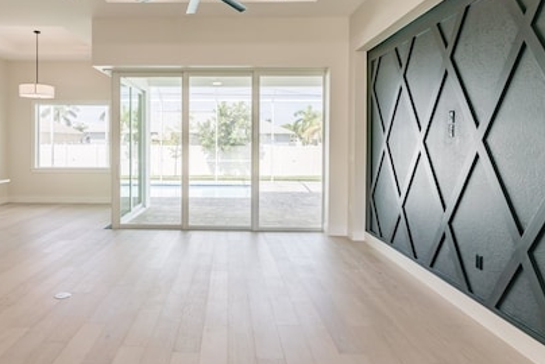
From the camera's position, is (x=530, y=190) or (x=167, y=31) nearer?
(x=530, y=190)

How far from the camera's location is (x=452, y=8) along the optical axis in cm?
343

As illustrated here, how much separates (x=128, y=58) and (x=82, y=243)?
2.71m

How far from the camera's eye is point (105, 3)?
4.54 metres

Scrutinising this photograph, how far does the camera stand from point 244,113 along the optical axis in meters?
5.86

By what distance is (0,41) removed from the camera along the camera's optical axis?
664 centimetres

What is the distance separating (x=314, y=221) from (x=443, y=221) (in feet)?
9.00

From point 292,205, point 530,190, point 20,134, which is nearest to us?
point 530,190

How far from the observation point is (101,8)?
472cm

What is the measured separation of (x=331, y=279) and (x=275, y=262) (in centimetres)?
72

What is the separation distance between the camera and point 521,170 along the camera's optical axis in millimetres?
2754

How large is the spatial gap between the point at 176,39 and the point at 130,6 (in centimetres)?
83

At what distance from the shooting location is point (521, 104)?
2.72m

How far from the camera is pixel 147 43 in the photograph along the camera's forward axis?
17.3 feet

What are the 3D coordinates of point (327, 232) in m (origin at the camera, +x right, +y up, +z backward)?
(0.77, -0.73, -5.91)

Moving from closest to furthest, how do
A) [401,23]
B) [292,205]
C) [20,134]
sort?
1. [401,23]
2. [292,205]
3. [20,134]

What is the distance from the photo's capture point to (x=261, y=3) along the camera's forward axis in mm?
4812

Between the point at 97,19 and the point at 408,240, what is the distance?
16.5ft

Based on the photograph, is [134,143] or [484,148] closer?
[484,148]

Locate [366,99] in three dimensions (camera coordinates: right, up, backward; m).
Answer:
(1.30, 1.20, -5.56)

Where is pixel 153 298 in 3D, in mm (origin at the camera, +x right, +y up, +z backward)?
(-1060, -1013, -3324)

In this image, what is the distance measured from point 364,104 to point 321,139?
0.83 m
